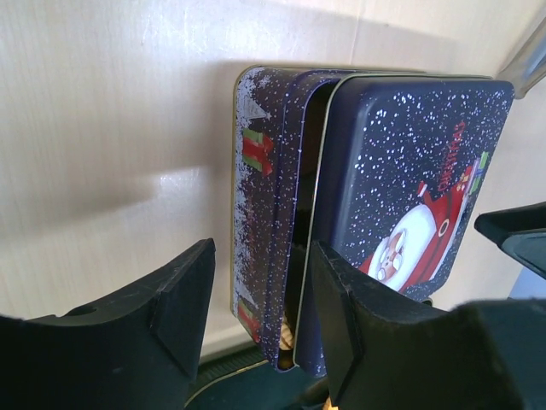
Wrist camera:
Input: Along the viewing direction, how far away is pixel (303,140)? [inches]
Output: around 5.5in
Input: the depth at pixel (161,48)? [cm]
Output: around 14.1cm
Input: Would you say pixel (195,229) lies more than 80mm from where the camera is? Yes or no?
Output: yes
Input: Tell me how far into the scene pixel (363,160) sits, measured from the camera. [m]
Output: around 0.141m
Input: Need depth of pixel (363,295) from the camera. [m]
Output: around 0.083m
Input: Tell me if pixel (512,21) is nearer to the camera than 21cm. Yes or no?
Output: no
